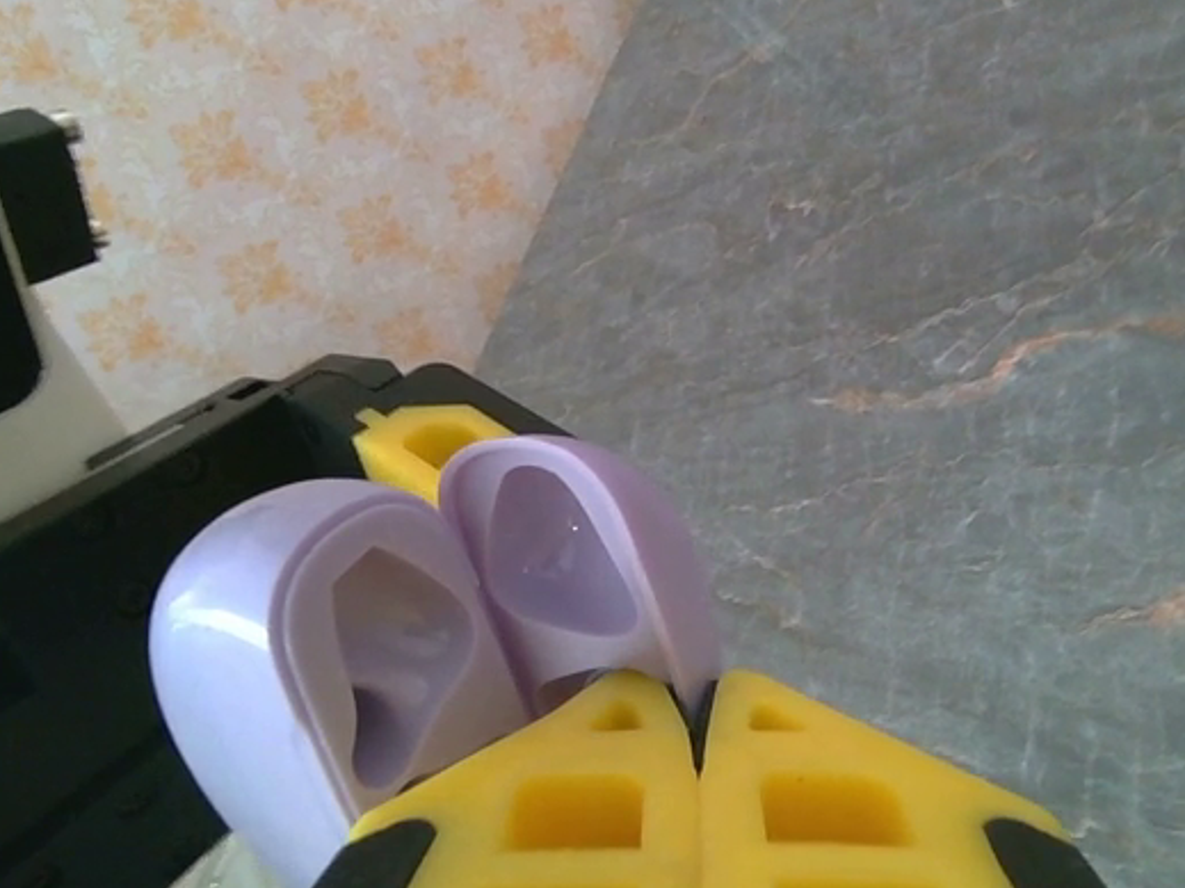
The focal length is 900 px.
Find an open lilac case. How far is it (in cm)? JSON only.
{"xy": [263, 642], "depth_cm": 7.2}
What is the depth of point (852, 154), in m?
0.47
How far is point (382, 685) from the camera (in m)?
0.08
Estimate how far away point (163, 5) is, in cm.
59.7
